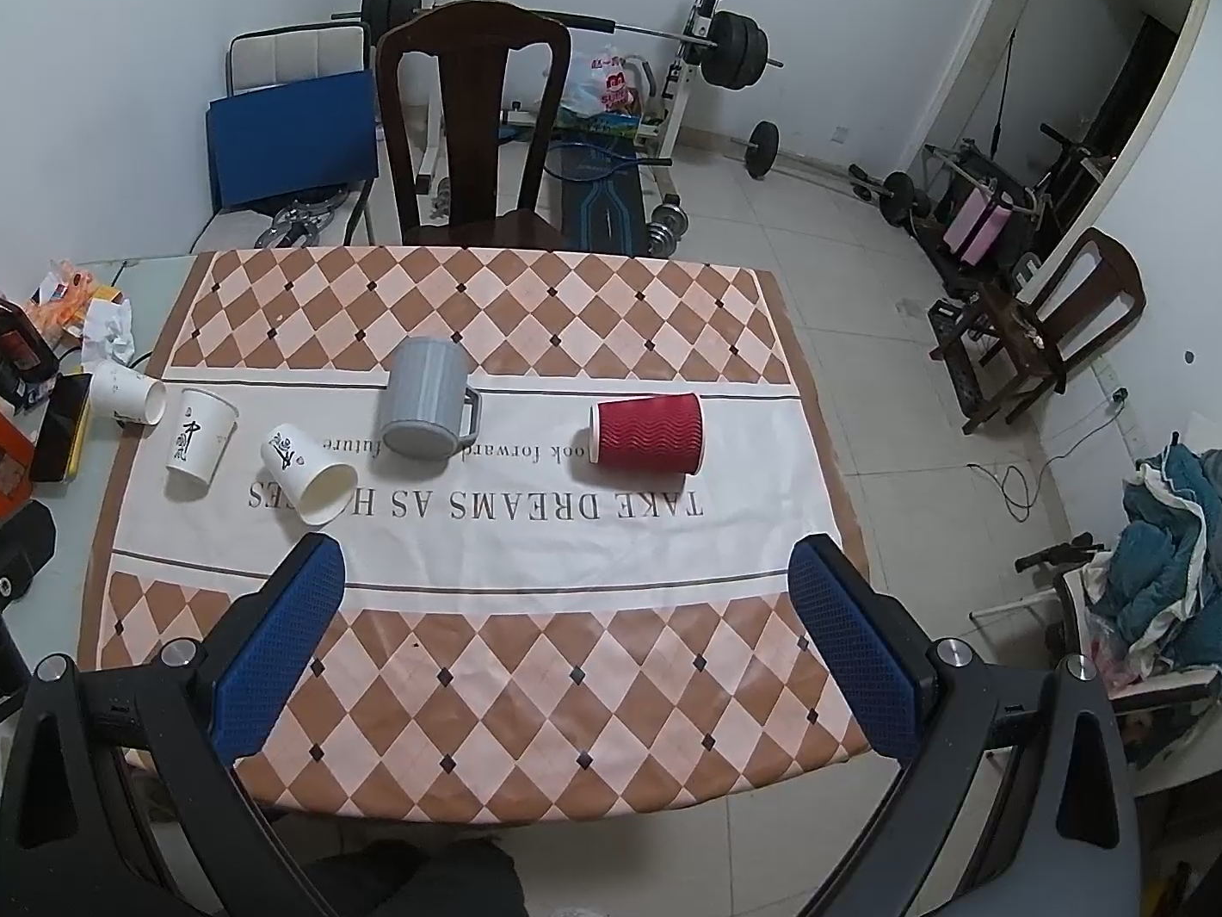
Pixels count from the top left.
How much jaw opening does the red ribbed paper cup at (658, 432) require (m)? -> 0.074 meters
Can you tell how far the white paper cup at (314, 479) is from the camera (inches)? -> 17.0 inches
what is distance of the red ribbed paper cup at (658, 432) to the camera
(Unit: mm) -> 513 millimeters
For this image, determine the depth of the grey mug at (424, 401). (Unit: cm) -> 48.7 centimeters
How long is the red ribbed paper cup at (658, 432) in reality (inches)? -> 4.3 inches
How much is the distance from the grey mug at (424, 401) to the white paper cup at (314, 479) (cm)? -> 12.7 centimeters
